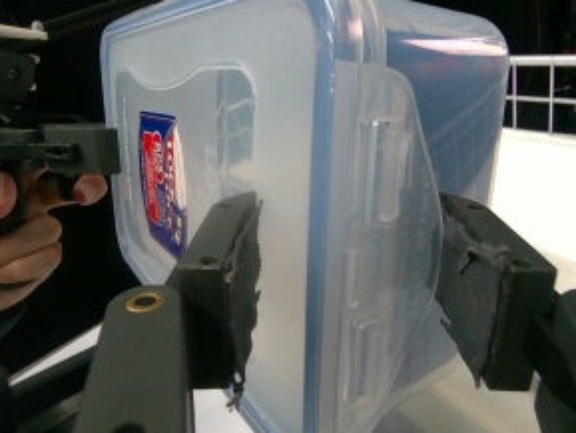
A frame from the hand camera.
How far from the camera would you say the point at (x=507, y=358) is?

The camera is 2.9 in from the point at (x=507, y=358).

the camera and the point at (x=335, y=158) less than 1 in apart? (yes/no)

no

Is the camera closer to the point at (x=469, y=266) than to the point at (x=196, y=144)? (yes/no)

yes

